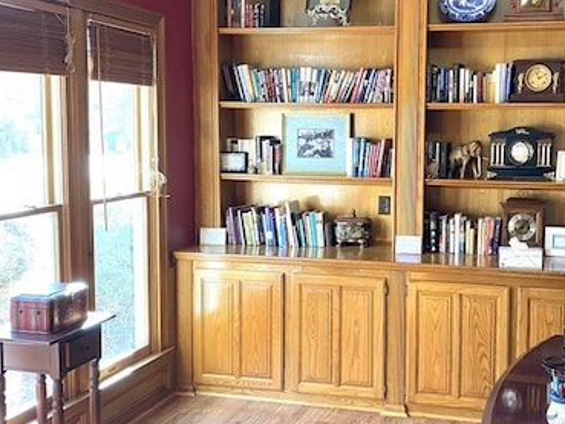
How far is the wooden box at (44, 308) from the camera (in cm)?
263.5
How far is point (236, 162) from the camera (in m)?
4.25
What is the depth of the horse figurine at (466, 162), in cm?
403.1
